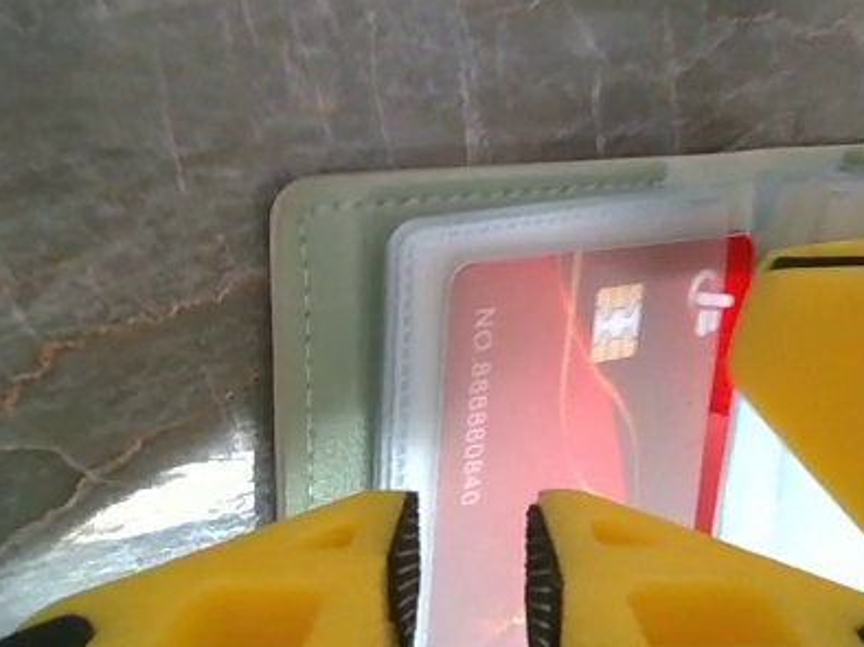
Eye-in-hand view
Tell me the end-effector-frame translation to the gold chip at (617,323).
[1] right 2.1 centimeters, up 0.2 centimeters, forward 3.8 centimeters [2] left 2.1 centimeters, up 0.2 centimeters, forward 3.8 centimeters
Answer: [1]
